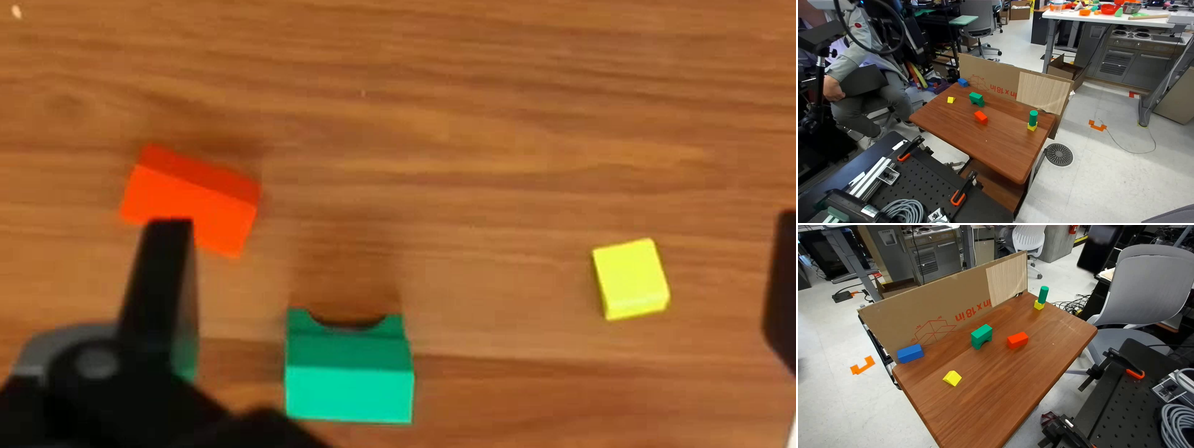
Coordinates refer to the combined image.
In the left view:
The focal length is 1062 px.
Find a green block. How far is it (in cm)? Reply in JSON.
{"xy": [348, 385], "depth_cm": 49.4}
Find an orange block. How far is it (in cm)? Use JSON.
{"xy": [190, 197], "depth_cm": 50.1}
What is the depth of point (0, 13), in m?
0.499
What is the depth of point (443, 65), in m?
0.498
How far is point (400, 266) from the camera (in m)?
0.538
